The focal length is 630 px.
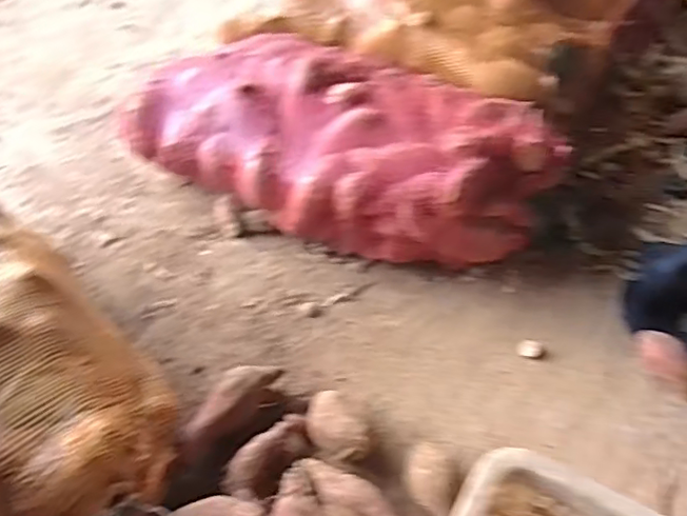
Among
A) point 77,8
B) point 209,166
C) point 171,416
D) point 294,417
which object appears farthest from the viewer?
point 77,8

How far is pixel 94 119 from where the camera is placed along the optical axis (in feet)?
4.106

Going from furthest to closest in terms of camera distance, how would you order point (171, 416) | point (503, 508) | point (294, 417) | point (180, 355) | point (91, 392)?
point (180, 355)
point (294, 417)
point (171, 416)
point (91, 392)
point (503, 508)

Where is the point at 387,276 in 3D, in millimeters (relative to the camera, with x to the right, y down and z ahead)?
(68, 32, 1008)

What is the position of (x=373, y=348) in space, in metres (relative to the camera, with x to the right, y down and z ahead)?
(0.042, 0.135, 0.915)

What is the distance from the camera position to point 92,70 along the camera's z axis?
4.498 ft

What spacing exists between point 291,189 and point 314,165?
5.2 centimetres

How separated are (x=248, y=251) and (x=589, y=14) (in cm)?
79.3

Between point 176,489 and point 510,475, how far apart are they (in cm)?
43.0

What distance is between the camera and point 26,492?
0.550m

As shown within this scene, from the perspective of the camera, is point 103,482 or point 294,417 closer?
point 103,482

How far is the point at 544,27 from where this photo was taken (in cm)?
116.2

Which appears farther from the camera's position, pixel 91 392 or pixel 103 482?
pixel 91 392

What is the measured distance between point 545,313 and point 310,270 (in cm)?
36.9

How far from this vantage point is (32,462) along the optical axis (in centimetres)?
57.0

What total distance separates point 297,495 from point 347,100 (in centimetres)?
58.0

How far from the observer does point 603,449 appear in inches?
31.88

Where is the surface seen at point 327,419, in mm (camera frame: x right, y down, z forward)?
(-22, 204, 770)

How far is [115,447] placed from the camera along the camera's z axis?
0.607m

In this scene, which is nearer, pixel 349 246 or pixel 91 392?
pixel 91 392

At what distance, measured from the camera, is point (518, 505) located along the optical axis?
1.826 feet

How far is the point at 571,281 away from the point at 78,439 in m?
0.770

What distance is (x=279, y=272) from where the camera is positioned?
1012 millimetres
